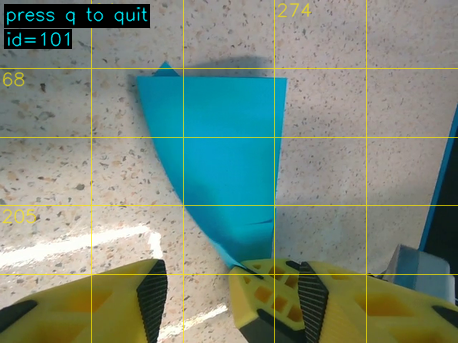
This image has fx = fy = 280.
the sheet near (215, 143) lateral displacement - Left 1.1 cm
